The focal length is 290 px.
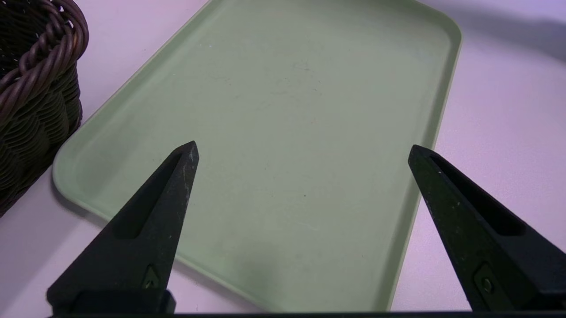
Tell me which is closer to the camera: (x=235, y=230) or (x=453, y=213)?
(x=453, y=213)

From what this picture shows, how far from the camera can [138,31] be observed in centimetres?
29.6

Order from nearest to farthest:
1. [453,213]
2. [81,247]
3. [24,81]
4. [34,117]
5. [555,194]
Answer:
[453,213]
[24,81]
[34,117]
[81,247]
[555,194]

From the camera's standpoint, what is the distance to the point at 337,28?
0.327 meters

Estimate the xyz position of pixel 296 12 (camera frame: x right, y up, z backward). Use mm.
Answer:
(16, 173, -331)

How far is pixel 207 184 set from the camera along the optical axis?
0.757 ft

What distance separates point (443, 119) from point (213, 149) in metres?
0.232

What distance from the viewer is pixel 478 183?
264mm

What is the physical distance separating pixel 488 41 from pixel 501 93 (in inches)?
3.29

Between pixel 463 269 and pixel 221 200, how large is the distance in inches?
6.84

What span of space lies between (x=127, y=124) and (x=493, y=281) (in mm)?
263

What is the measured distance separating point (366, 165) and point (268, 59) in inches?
5.78

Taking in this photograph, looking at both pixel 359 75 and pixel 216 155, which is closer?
pixel 216 155

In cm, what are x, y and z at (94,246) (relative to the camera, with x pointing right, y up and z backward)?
(-4.7, -2.1, -7.0)

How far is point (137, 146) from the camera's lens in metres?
0.238

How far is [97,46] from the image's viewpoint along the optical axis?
11.09 inches

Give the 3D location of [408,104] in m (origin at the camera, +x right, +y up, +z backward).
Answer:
(0.129, 0.058, -0.291)

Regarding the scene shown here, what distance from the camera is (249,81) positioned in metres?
0.280

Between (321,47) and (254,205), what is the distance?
19.1 centimetres

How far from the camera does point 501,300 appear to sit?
72mm

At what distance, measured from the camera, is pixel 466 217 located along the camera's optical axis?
8.5 centimetres

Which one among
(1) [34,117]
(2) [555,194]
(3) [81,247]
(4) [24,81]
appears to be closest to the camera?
(4) [24,81]

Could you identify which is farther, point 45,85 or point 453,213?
point 45,85
